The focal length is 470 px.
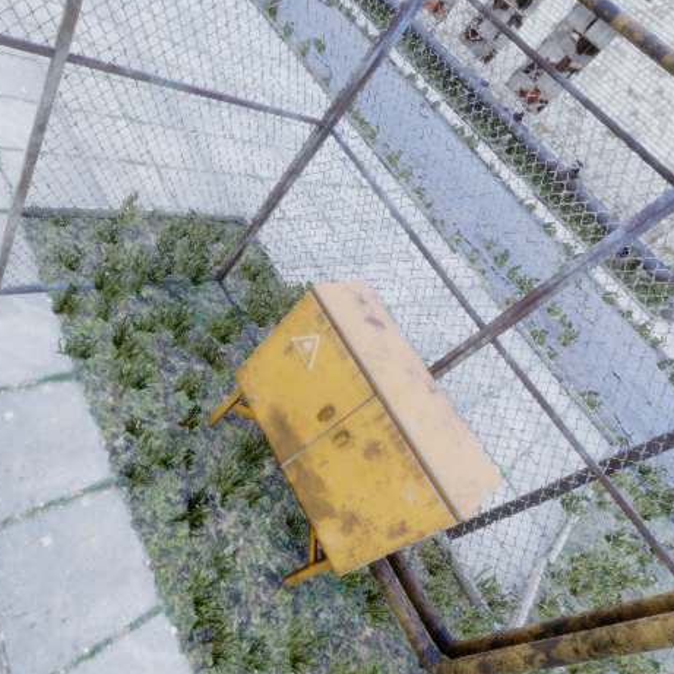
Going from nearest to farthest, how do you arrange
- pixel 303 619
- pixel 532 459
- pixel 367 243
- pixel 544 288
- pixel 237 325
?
1. pixel 544 288
2. pixel 303 619
3. pixel 237 325
4. pixel 532 459
5. pixel 367 243

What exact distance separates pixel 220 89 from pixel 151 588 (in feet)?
28.8

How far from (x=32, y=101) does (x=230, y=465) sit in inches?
210

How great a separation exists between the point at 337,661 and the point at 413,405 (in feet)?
7.36

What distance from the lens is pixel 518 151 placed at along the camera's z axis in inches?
947

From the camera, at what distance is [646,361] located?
602 inches

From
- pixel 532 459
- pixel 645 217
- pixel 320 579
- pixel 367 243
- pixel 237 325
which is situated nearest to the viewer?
pixel 645 217

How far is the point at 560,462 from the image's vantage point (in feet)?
27.5

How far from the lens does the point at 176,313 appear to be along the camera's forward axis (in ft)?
15.6

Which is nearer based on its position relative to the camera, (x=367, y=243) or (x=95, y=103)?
(x=95, y=103)

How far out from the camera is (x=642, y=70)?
23055mm

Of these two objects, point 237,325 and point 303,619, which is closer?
point 303,619

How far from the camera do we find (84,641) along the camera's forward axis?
3194 mm

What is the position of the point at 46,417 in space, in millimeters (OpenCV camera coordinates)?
(-2377, 644, 3737)

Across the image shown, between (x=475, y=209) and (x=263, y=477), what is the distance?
12.1 m

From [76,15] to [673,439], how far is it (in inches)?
205

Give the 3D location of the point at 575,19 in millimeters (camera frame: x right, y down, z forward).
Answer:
(20141, -27020, 38610)

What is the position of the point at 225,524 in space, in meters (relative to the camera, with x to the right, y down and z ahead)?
(-0.99, 1.61, 4.21)

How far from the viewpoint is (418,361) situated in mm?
3630

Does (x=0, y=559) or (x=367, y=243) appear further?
(x=367, y=243)

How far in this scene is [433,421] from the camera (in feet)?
10.9

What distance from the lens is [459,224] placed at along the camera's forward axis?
40.7 ft

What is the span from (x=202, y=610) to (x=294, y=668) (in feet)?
2.94
